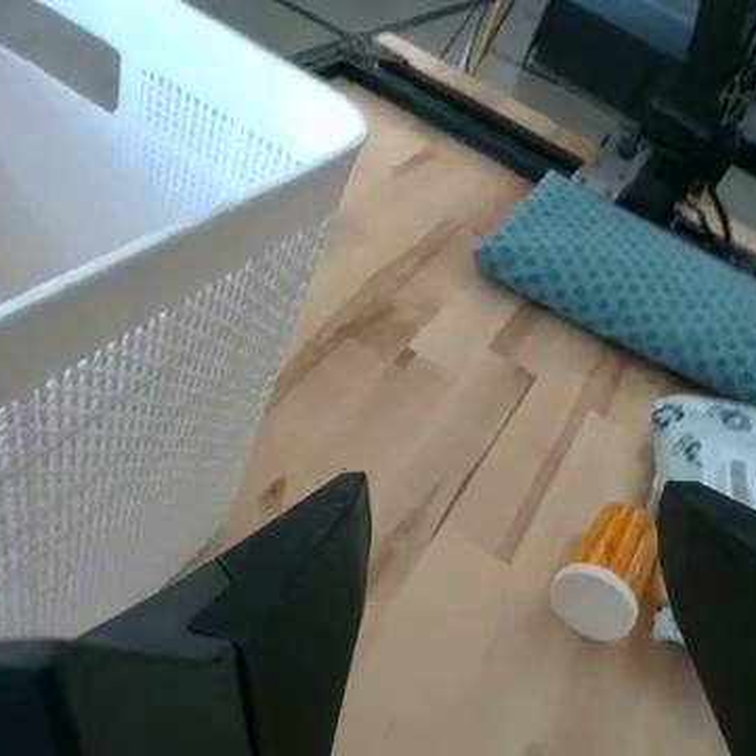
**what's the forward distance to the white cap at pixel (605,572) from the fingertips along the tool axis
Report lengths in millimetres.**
201 mm

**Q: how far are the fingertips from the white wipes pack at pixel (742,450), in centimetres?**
40.6 cm

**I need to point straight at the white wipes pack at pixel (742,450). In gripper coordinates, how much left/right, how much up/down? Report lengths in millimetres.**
188 mm right, 146 mm down

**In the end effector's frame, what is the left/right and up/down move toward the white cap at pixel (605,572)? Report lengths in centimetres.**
6.8 cm right, 15.6 cm down

